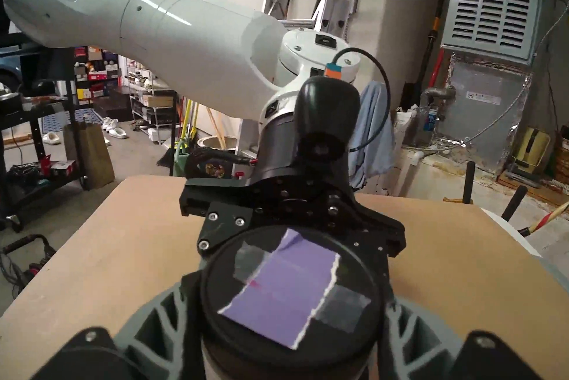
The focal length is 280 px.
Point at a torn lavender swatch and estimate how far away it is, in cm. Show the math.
Pixel: (280, 295)
Opposite edges: (254, 270), (321, 306)
Span in pixels = sqrt((321 - 254)**2 + (306 - 270)**2) = 76 px
Real span ~ 2.8 cm
Distance = focal length * real span / span in pixels = 280 * 2.8 / 76 = 10.3 cm
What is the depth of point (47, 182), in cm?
151.8
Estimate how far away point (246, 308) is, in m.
0.096
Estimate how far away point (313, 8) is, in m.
1.371
